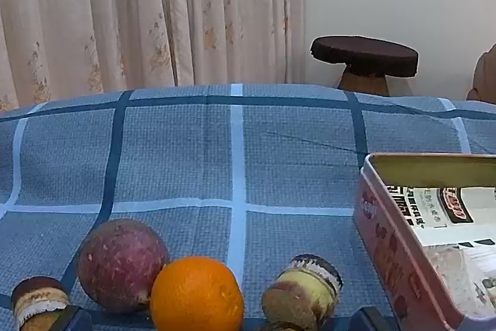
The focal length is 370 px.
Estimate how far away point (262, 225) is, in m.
0.252
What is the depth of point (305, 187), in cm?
28.2
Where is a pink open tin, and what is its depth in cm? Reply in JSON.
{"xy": [441, 319], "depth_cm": 13.1}
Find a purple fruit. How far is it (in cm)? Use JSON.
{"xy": [121, 256], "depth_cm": 17.4}
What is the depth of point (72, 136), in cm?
31.0
